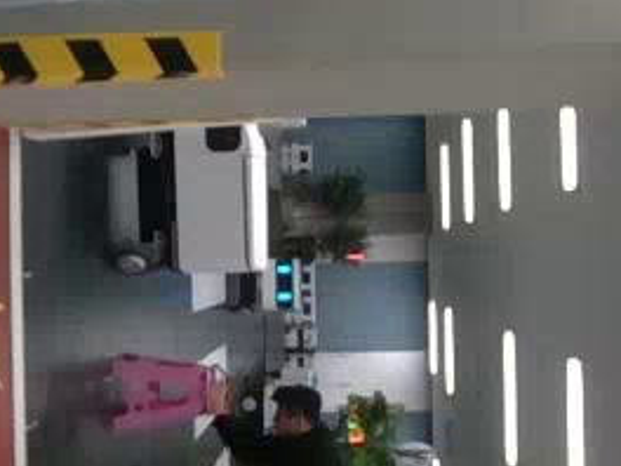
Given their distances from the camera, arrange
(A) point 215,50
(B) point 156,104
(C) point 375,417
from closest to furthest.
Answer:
(A) point 215,50 < (B) point 156,104 < (C) point 375,417

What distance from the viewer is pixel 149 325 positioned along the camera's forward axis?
5.121m

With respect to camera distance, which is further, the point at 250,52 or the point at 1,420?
the point at 1,420

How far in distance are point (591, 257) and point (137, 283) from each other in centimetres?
295.6

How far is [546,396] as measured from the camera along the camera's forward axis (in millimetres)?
7248

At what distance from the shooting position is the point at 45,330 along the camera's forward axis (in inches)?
130.44

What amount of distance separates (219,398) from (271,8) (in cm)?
264.6

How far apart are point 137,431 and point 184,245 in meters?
1.100

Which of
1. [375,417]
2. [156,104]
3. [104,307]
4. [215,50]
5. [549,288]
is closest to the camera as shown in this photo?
[215,50]

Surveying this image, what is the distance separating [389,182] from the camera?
9.123 m

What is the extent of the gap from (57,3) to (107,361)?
2.352m

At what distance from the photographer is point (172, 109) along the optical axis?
2.639 m

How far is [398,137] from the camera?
911.5cm

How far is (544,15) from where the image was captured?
6.813 feet

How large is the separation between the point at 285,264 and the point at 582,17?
6.848 m

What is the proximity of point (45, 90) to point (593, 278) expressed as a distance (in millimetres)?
4422

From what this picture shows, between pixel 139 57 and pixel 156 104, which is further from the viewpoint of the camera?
pixel 156 104

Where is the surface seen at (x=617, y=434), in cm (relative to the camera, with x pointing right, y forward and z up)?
(182.0, 553.3, -119.7)

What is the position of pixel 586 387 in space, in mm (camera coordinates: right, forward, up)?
(1816, 6141, -1018)

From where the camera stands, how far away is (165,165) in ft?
14.168

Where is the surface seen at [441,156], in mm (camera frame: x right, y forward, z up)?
(1250, 8985, 733)

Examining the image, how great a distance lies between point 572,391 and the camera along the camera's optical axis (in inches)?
250.20

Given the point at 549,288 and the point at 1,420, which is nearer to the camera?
the point at 1,420
